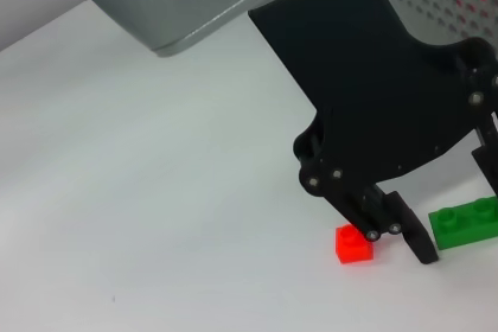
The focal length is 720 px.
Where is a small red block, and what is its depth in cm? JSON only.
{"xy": [352, 247], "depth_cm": 33.5}
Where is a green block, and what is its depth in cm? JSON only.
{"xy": [481, 219], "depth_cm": 31.7}
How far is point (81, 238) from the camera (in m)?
0.449
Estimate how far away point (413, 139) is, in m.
0.264
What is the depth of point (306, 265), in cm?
35.2
